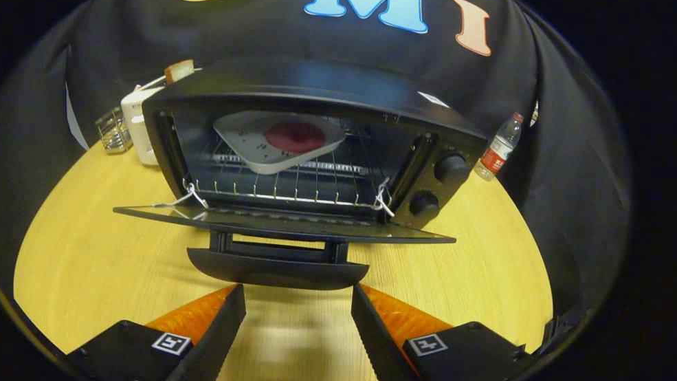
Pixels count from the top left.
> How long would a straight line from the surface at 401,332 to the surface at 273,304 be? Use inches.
5.6 inches
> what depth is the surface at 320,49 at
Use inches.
19.4 inches
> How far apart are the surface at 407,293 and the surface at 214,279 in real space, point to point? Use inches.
8.3 inches
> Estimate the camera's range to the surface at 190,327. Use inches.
2.7 inches
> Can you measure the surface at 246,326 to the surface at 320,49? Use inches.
27.0 inches
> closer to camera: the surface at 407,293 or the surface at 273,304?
the surface at 273,304
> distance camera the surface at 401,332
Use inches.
3.2 inches
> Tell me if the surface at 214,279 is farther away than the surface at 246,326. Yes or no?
yes
